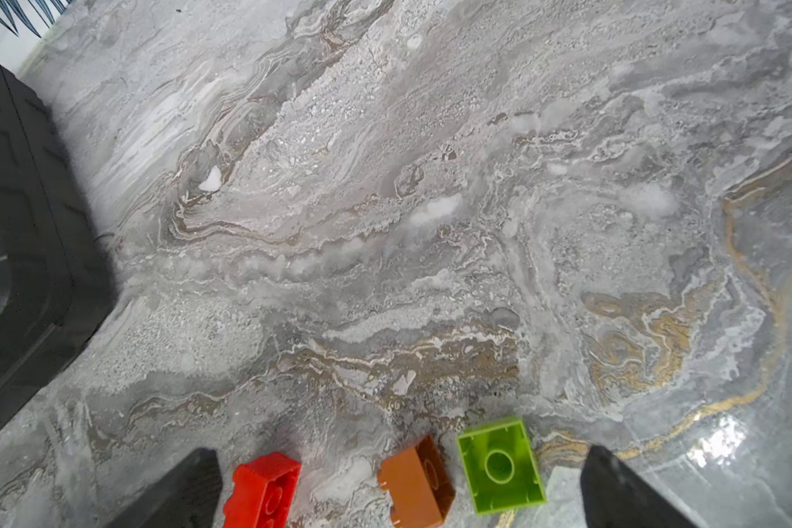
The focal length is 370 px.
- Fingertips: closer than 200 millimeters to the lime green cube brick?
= Yes.
